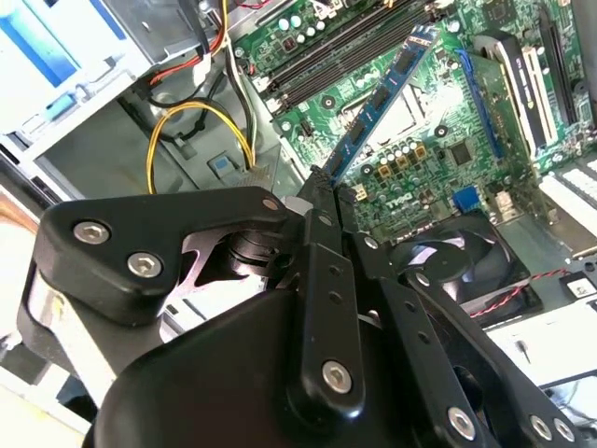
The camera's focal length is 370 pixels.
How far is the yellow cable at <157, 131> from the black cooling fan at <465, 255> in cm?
26.0
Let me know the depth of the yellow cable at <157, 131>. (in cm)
28.9
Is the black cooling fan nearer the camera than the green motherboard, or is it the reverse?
black cooling fan
